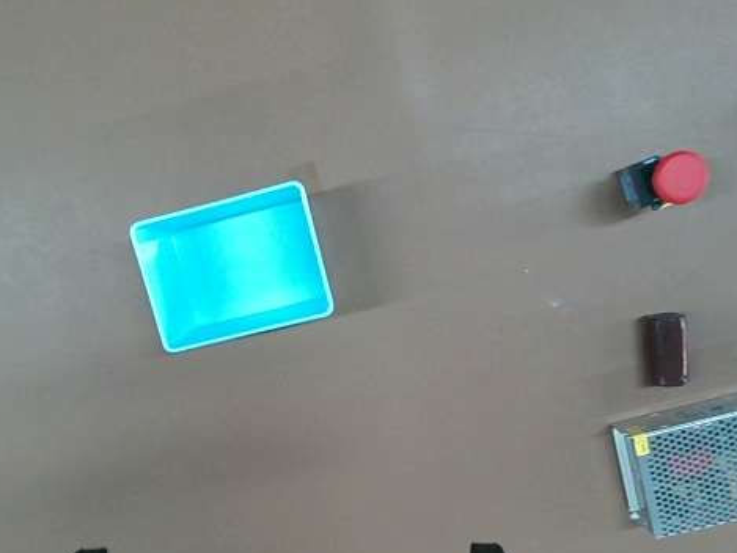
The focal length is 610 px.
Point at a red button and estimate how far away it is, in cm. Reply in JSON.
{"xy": [681, 173], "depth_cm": 44.4}
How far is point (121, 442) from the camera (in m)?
0.59
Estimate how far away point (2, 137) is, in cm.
55.0
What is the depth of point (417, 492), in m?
0.58
